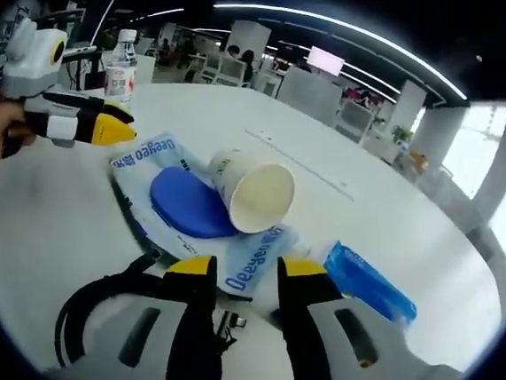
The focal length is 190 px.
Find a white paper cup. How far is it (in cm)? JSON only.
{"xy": [255, 186], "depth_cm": 16.0}
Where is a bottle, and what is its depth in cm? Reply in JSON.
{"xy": [121, 68], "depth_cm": 21.8}
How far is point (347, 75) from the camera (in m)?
4.082
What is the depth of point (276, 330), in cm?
11.4
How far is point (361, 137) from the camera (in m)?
2.062
